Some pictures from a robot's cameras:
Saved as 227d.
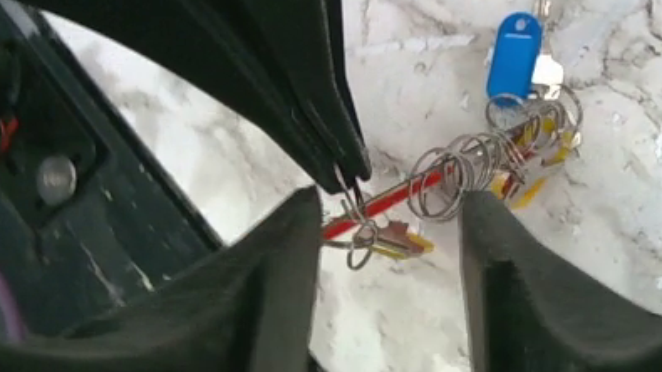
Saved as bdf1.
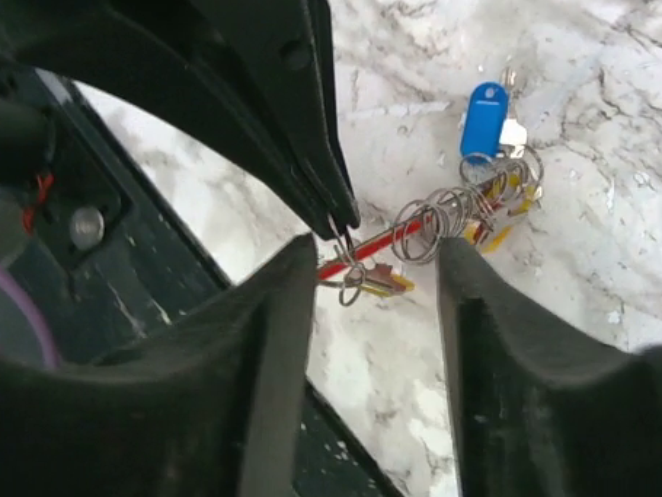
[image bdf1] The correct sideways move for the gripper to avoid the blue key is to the left.
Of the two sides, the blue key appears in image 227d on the right.
